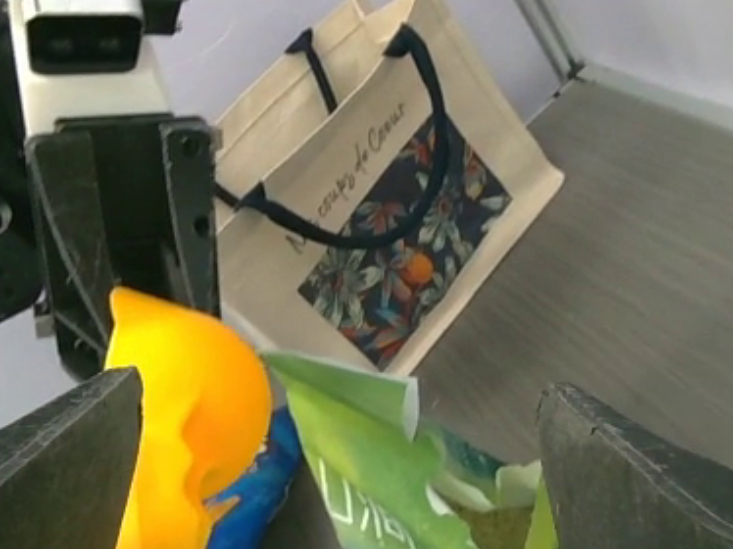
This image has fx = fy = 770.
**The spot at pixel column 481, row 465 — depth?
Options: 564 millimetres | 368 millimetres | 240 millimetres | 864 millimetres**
368 millimetres

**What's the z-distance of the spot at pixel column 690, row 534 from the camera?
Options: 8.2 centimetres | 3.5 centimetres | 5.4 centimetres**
8.2 centimetres

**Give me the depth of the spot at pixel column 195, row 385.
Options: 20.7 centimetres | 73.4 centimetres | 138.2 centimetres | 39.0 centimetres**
20.7 centimetres

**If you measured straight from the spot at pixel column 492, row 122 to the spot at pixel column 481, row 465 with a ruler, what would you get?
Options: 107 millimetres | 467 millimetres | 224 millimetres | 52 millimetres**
467 millimetres

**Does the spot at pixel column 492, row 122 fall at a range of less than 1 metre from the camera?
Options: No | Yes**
Yes

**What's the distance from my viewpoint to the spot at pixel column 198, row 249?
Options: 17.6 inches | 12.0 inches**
12.0 inches

